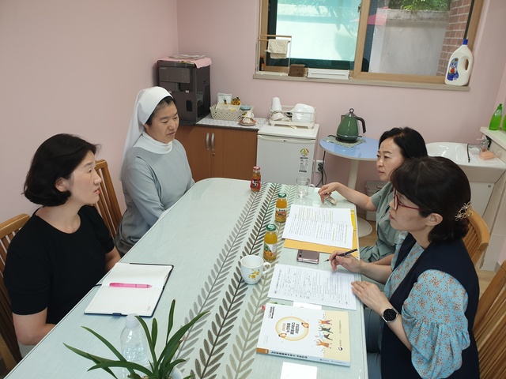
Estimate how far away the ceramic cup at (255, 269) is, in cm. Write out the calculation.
Edges: (239, 267), (271, 267)
Physical span ≈ 11.4 cm
Span in pixels = 271 − 239 = 32 px
Focal length ≈ 380 px
Depth = focal length × physical span / span in pixels = 380 × 11.4 / 32 = 135.4 cm
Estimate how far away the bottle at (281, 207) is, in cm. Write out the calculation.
Edges: (282, 192), (280, 223)
Physical span ≈ 14.5 cm
Span in pixels = √((282 − 280)² + (223 − 192)²) = 31 px
Depth = focal length × physical span / span in pixels = 380 × 14.5 / 31 = 177.7 cm
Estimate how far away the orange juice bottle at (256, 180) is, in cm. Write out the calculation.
Edges: (257, 166), (255, 191)
Physical span ≈ 14.4 cm
Span in pixels = √((257 − 255)² + (191 − 166)²) = 25 px
Depth = focal length × physical span / span in pixels = 380 × 14.4 / 25 = 218.9 cm
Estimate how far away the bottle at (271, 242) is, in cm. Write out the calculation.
Edges: (271, 223), (269, 261)
Physical span ≈ 15.0 cm
Span in pixels = √((271 − 269)² + (261 − 223)²) = 38 px
Depth = focal length × physical span / span in pixels = 380 × 15.0 / 38 = 150.0 cm
